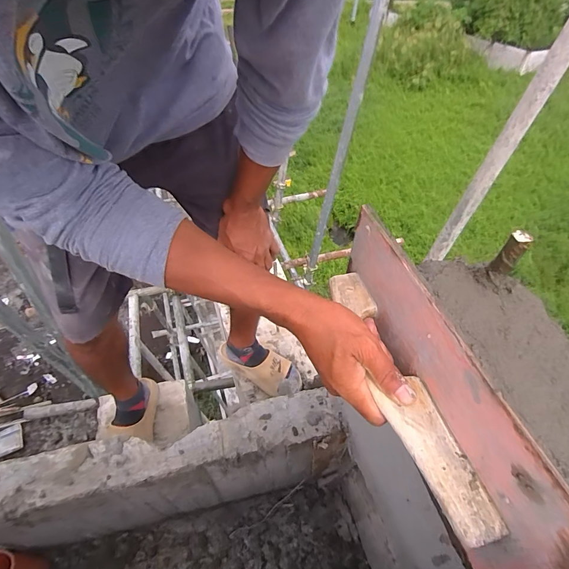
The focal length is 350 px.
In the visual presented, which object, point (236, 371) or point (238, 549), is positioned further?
point (236, 371)

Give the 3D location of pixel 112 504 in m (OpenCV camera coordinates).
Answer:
(-0.305, 0.390, 0.590)

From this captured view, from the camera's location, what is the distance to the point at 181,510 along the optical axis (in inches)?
27.60

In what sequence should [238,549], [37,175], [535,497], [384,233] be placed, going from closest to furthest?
1. [535,497]
2. [37,175]
3. [384,233]
4. [238,549]

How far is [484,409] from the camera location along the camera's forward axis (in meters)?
0.252

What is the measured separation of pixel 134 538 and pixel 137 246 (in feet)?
2.457

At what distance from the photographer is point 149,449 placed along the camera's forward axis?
0.586 m

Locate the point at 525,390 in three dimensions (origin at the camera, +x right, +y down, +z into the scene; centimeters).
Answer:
(18.1, 8.1, 26.4)

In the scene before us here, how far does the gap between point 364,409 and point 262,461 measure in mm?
394

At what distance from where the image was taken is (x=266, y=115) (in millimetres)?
419

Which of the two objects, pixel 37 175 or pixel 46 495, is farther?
pixel 46 495

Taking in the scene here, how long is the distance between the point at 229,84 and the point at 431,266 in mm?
424

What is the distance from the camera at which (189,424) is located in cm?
93.1

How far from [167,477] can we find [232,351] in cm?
45.8

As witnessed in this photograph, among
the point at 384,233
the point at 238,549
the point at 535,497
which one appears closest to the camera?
the point at 535,497

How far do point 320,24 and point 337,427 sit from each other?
56.9 cm

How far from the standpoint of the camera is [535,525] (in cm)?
22.2

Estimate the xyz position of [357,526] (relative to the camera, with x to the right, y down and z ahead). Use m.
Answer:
(0.157, 0.527, 0.736)

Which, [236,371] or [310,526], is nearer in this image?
[310,526]

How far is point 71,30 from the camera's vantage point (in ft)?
0.884

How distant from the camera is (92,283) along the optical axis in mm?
542

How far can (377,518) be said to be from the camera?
59.4 centimetres

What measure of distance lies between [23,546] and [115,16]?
887mm
